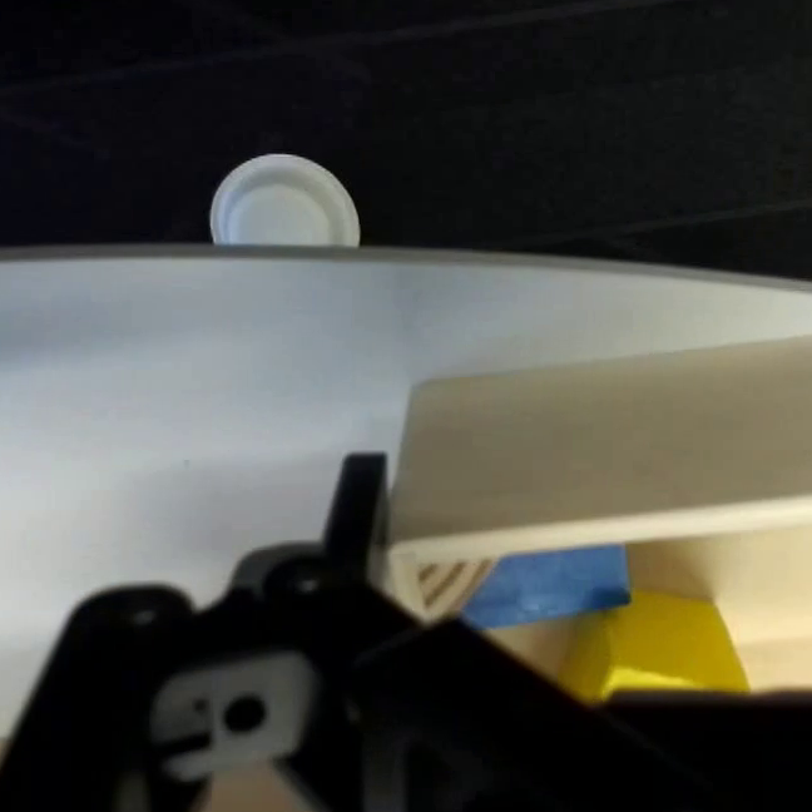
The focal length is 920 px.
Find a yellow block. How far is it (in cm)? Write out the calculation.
Pixel: (649, 644)
Endpoints: (570, 649), (729, 638)
Size in the image = sqrt((729 - 570)^2 + (649 - 638)^2) = 159 px
Physical size: about 3.9 cm
Depth = focal length * physical size / size in the image = 920 * 3.9 / 159 = 22.6 cm
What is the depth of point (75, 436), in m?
0.208
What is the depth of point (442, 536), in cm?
14.6
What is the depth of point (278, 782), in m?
0.216
